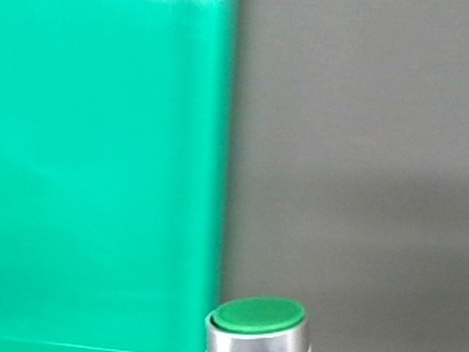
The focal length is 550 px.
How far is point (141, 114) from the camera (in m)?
0.370
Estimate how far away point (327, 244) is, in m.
0.399
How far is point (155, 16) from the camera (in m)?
0.349
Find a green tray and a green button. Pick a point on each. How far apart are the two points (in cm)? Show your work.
Green tray: pixel (37, 47), depth ≈ 35.8 cm
Green button: pixel (249, 314), depth ≈ 15.5 cm
Gap across the image ≈ 21.8 cm
Depth gap = 35.8 - 15.5 = 20.3 cm
Distance = √(gap across the image² + depth gap²) = √(21.8² + 20.3²) = 29.8 cm
